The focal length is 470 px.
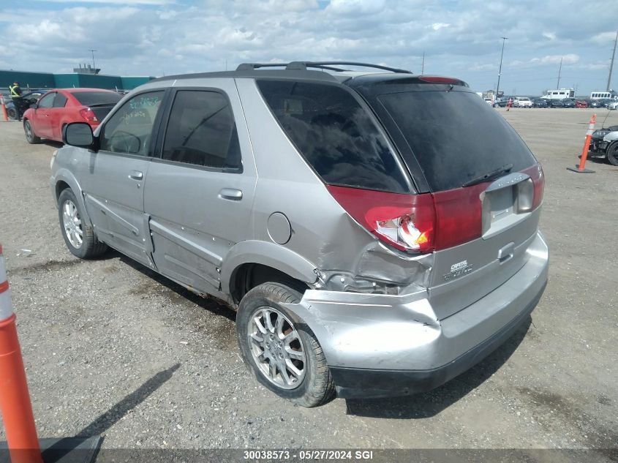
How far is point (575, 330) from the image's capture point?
3805mm

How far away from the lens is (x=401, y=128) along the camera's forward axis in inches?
93.9

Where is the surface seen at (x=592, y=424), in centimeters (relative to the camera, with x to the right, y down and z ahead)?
(164, 112, 273)

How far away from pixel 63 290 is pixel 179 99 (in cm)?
219

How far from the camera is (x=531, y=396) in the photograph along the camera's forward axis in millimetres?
2975

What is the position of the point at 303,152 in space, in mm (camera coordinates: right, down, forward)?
(-28, -431, 2574)

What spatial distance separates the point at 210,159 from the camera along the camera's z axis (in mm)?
3146

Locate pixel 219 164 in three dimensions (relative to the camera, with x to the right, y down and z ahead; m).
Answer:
(-0.58, -0.43, 3.06)

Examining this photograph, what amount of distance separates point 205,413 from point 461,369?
1.48m

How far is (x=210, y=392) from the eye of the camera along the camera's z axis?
9.68ft

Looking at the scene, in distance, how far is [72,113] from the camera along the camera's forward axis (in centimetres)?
1156

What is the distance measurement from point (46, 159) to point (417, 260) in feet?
40.1

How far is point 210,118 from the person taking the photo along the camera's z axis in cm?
321

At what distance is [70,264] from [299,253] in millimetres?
3536

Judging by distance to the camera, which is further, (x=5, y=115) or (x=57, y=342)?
(x=5, y=115)

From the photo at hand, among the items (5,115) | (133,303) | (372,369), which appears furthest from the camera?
(5,115)

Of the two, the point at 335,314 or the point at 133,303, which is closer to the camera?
the point at 335,314

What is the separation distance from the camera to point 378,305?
2.31 meters

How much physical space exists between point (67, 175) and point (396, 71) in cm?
346

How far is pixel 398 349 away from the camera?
2.27 m

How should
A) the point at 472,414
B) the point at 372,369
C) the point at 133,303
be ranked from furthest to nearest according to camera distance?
the point at 133,303
the point at 472,414
the point at 372,369

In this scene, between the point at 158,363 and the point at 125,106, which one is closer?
the point at 158,363

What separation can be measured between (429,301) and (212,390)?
4.99 ft
